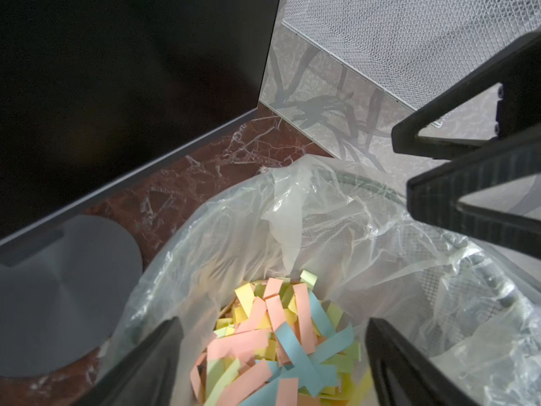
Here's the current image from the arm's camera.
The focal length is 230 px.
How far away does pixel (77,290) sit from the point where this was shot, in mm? 315 millimeters
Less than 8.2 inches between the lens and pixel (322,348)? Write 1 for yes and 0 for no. 0
